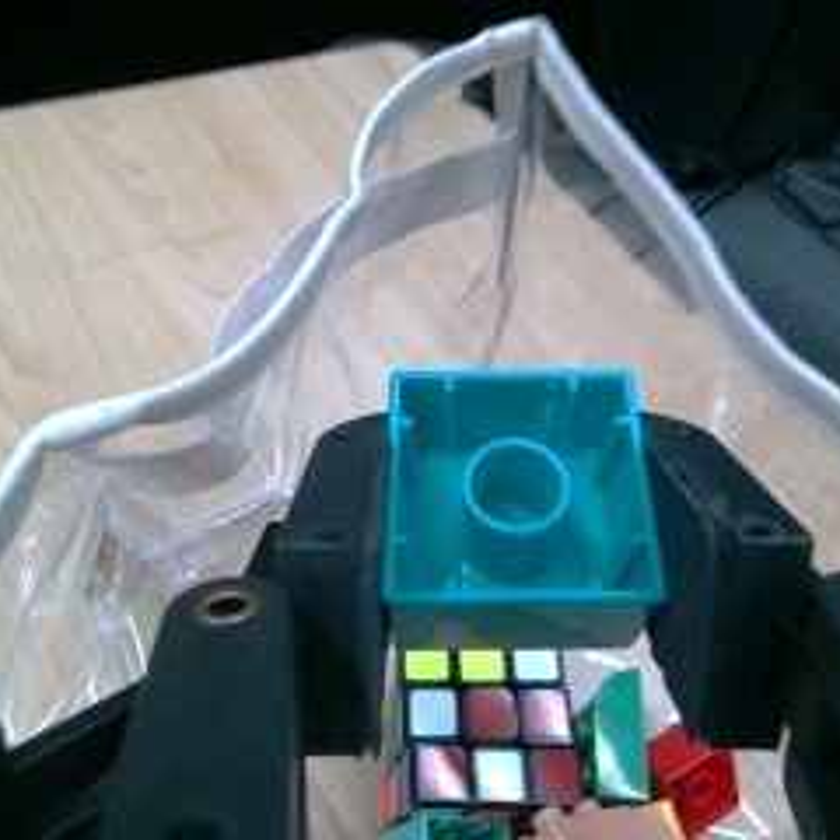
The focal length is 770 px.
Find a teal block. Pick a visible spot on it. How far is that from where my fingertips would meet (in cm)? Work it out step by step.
Where the fingertips would meet: pixel (507, 465), depth ≈ 11.2 cm
Teal block: pixel (523, 568), depth ≈ 8.7 cm
Forward = object depth - fingertip depth = 8.7 - 11.2 = -2.5 cm
Right of the fingertips ≈ 0.0 cm
Down from the fingertips ≈ 1.0 cm
Straight-line distance = √(forward² + right² + down²) = √((-2.5)² + 0.0² + 1.0²) = 2.7 cm
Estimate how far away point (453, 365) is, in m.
0.406
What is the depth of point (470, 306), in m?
0.433
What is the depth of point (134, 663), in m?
0.291
